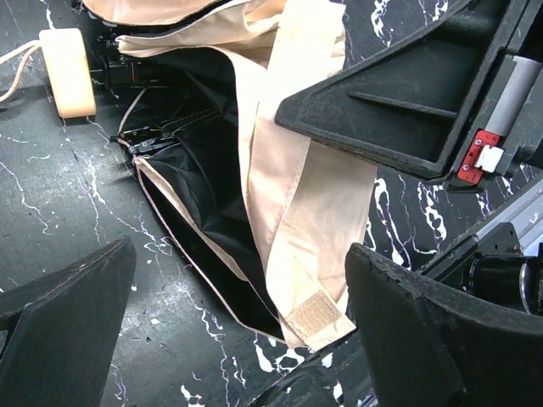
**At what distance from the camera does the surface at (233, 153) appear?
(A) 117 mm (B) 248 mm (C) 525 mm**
(B)

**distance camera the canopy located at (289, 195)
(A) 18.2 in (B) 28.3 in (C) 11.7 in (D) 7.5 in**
(D)

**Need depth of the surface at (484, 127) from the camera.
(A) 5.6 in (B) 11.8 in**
(A)

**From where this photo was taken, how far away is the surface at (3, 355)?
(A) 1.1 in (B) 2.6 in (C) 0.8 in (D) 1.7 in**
(B)

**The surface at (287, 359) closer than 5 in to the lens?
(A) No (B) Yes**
(A)

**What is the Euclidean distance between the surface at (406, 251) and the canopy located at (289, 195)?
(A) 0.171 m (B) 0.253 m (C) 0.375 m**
(B)

